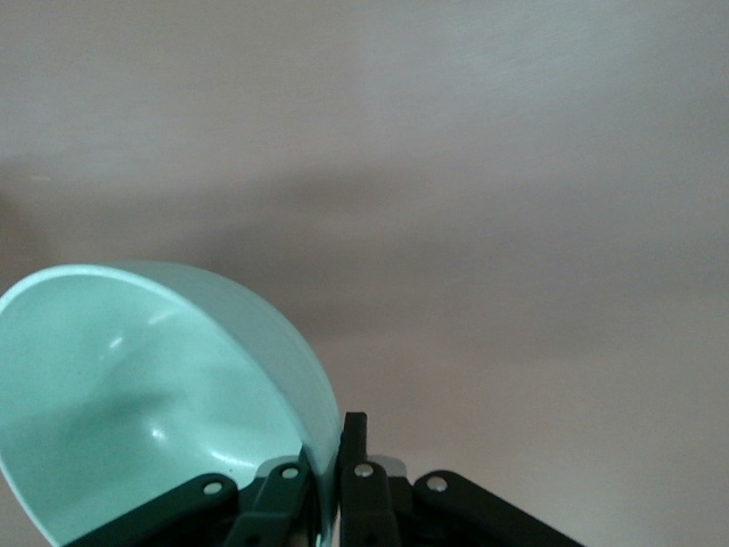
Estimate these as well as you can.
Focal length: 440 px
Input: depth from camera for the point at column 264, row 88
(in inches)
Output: 11.8 inches
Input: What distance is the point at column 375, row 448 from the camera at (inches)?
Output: 15.2 inches
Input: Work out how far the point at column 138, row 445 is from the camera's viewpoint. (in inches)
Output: 7.1 inches
